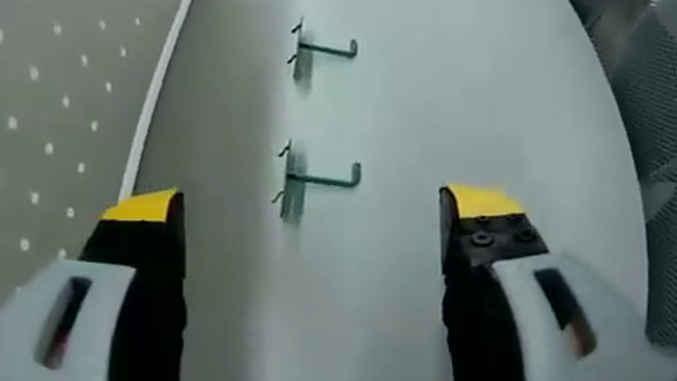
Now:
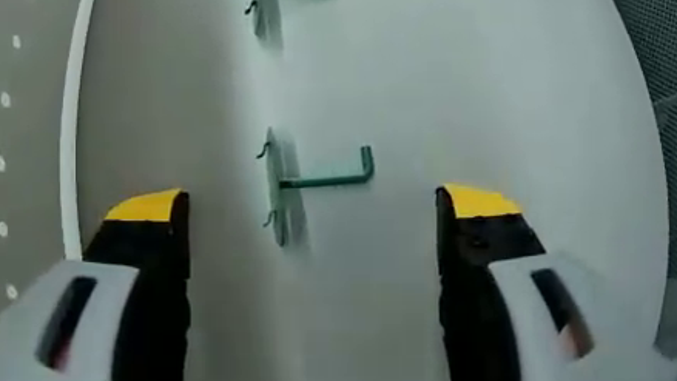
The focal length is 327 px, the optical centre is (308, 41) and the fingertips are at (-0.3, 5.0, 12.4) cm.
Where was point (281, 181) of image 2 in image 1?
[289, 173]
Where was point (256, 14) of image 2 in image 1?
[295, 65]
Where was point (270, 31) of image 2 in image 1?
[305, 78]
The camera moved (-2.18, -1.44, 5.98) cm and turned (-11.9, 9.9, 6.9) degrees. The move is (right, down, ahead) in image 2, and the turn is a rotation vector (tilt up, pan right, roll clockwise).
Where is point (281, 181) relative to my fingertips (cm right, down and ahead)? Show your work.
Match in image 1: (289, 173)
Lens distortion: small
Corrected for the turn = (289, 173) rotated by (11.9, -9.9, -6.9) degrees = (246, 106)
Disparity in y = 106 − 181 = -75 px
Pixels from centre = 106 − 41 = 65 px
Depth = (focal length × move down − pixels from centre × move ahead) ÷ disparity = (327 × (-1.44) − 65 × 5.98) ÷ (-75) = (-470.88 − 388.7) ÷ (-75) = -859.58 ÷ (-75) = 11.5 cm
Right of the camera ≈ -1.1 cm
Down from the camera ≈ 5.3 cm
From the fingertips = (right, down, depth) − fingertips = (-1.1, 5.3, 11.5) − (-0.3, 5.0, 12.4) = (-0.8, 0.3, -0.9) cm
If I closed now, would that point be between the fingertips? yes
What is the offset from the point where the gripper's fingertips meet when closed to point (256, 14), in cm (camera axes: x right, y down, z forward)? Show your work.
Match in image 1: (295, 65)
Lens distortion: small
Corrected for the turn = (295, 65) rotated by (11.9, -9.9, -6.9) degrees = (236, 1)
Disparity in x = 236 − 256 = -20 px
Pixels from centre = 236 − 308 = -72 px
Depth = (focal length × move right − pixels from centre × move ahead) ÷ disparity = (327 × (-2.18) − (-72) × 5.98) ÷ (-20) = (-712.86 − (-430.56)) ÷ (-20) = -282.3 ÷ (-20) = 14.1 cm
Right of the camera = (x − centre x) × depth ÷ focal length = (256 − 308) × 14.1 ÷ 327 = -2.2 cm
Down from the camera = (y − centre y) × depth ÷ focal length = (14 − 41) × 14.1 ÷ 327 = -1.2 cm
From the fingertips = (right, down, depth) − fingertips = (-2.2, -1.2, 14.1) − (-0.3, 5.0, 12.4) = (-1.9, -6.2, 1.7) cm
If I closed now, would that point be between the fingertips? no
